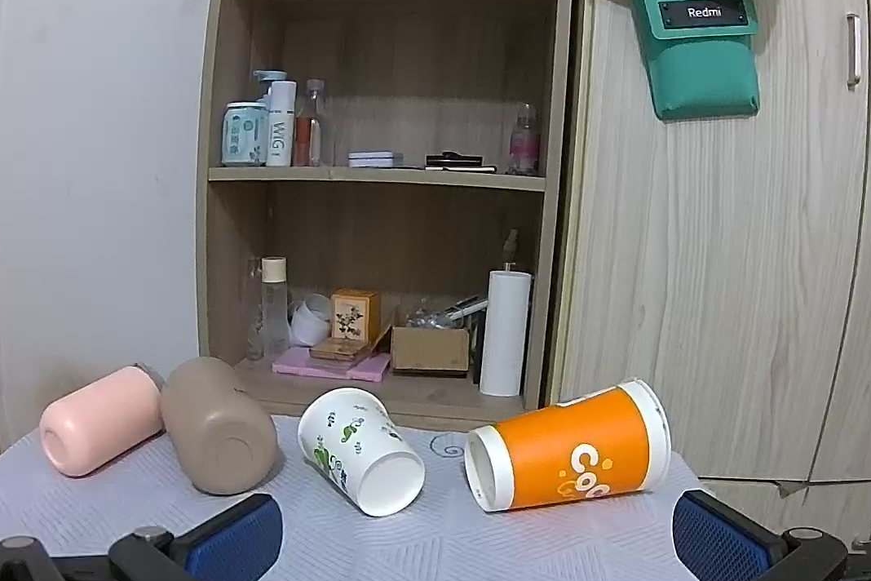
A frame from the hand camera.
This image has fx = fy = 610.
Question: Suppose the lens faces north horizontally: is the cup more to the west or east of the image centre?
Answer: east

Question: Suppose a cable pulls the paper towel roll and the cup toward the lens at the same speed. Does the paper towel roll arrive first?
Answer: no

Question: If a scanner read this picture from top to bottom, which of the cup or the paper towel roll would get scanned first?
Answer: the paper towel roll

